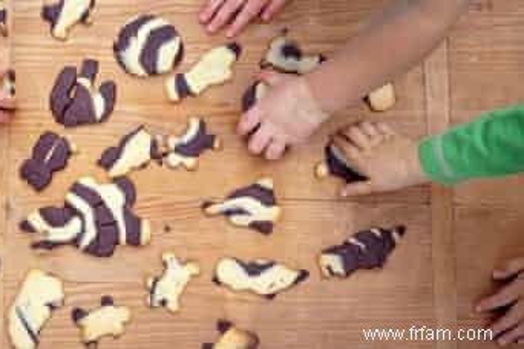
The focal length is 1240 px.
the chocolate and vanilla cookie @ x=147, y=46 broader than 0.1 meters
Answer: no
How far does the chocolate and vanilla cookie @ x=147, y=46 lie from the point of view of this shot?
Answer: The chocolate and vanilla cookie @ x=147, y=46 sits about 1.35 meters away.
